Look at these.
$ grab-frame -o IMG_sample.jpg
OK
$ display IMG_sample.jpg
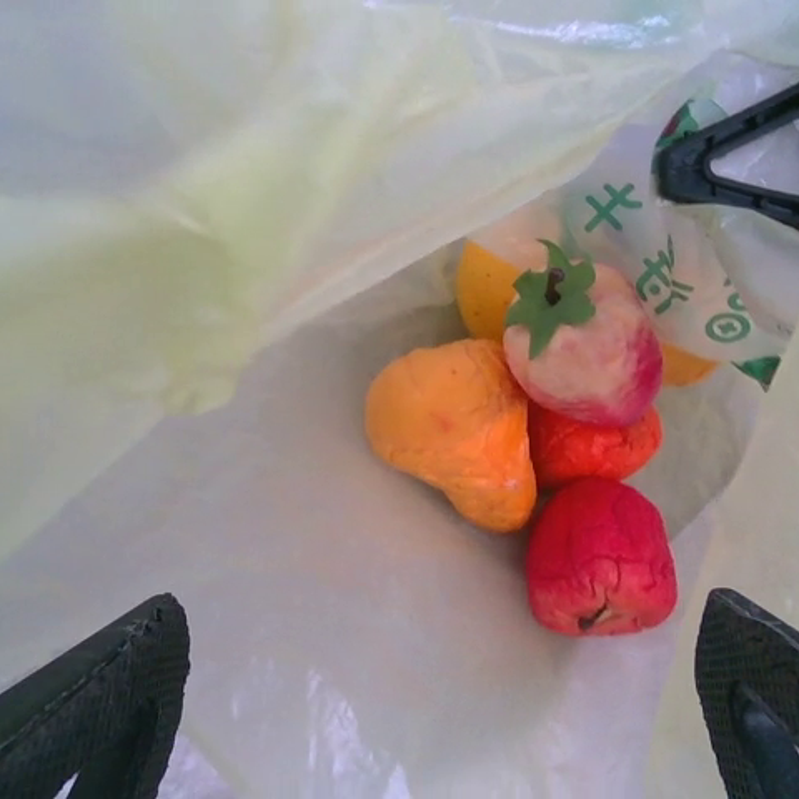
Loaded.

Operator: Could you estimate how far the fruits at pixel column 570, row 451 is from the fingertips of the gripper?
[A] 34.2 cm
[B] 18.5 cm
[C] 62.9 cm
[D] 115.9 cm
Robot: [B] 18.5 cm
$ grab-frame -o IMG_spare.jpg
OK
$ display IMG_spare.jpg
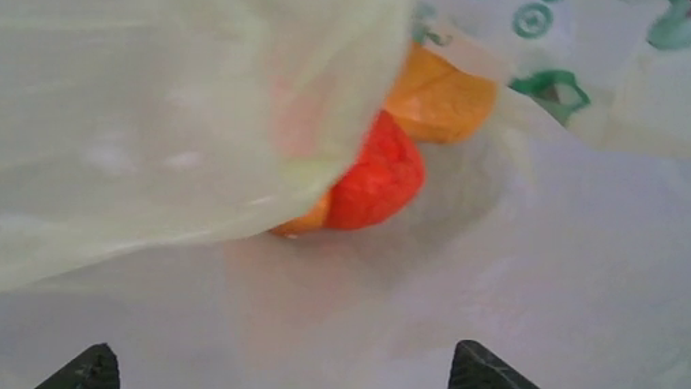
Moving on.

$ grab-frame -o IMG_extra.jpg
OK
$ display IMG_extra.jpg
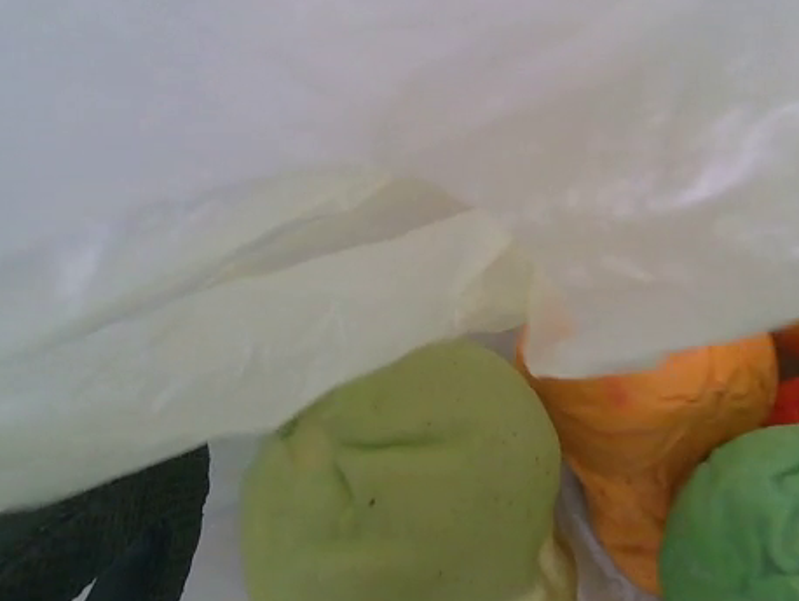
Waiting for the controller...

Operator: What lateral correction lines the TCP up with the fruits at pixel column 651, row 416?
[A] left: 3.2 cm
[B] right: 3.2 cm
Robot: [B] right: 3.2 cm
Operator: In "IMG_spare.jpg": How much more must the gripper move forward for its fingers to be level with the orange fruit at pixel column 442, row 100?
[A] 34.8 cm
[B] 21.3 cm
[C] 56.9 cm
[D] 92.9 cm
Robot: [B] 21.3 cm
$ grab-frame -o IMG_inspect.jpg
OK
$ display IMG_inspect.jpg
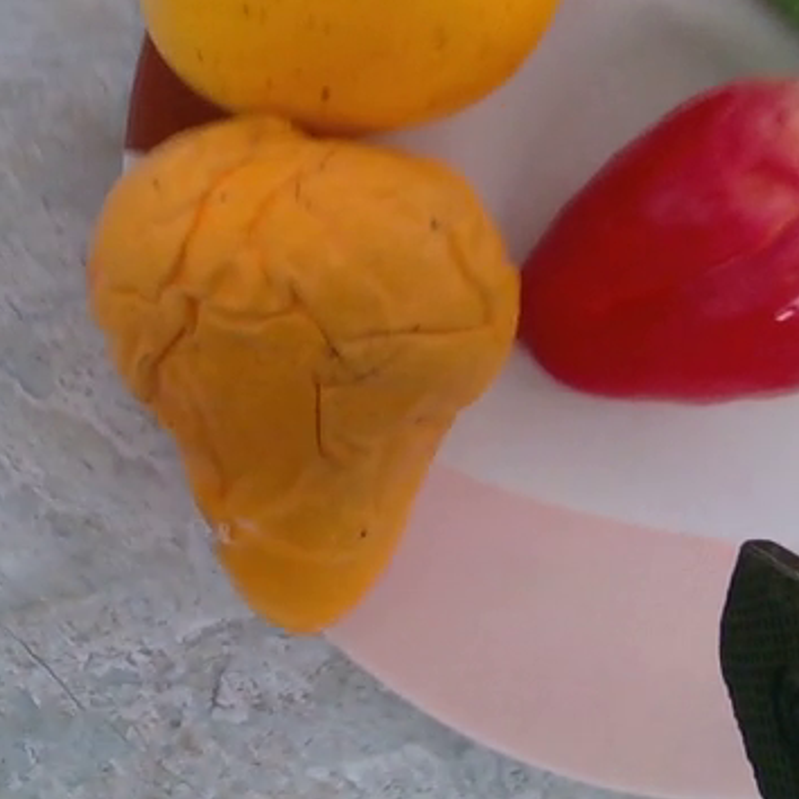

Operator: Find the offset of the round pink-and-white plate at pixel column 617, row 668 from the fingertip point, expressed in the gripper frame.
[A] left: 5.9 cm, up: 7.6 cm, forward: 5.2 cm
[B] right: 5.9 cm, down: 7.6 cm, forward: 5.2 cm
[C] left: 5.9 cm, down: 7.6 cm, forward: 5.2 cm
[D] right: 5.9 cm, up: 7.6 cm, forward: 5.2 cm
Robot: [B] right: 5.9 cm, down: 7.6 cm, forward: 5.2 cm
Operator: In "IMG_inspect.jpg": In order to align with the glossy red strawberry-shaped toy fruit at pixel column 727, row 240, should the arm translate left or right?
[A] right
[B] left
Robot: [A] right
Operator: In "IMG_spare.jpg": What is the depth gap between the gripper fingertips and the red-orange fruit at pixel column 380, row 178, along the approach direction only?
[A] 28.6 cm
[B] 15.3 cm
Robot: [B] 15.3 cm
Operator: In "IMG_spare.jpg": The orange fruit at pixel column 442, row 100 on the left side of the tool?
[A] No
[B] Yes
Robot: [A] No
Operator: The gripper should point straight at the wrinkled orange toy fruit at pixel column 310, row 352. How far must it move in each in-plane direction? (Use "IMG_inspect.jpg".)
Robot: Left: 0.2 cm, up: 1.0 cm
